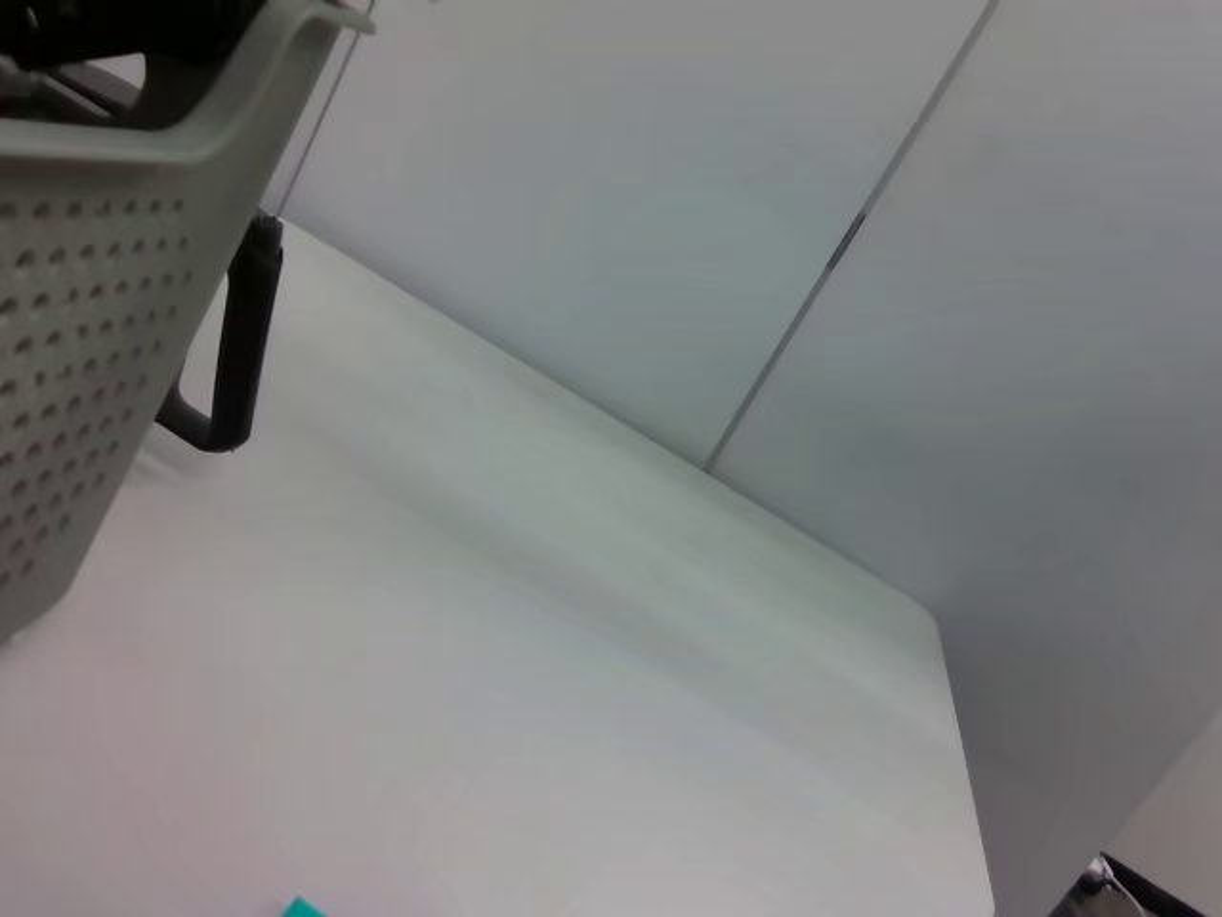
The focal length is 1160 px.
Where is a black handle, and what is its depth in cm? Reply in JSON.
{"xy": [256, 262], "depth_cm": 40.8}
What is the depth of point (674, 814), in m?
0.421
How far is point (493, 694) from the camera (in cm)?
42.9
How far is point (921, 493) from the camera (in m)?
0.852
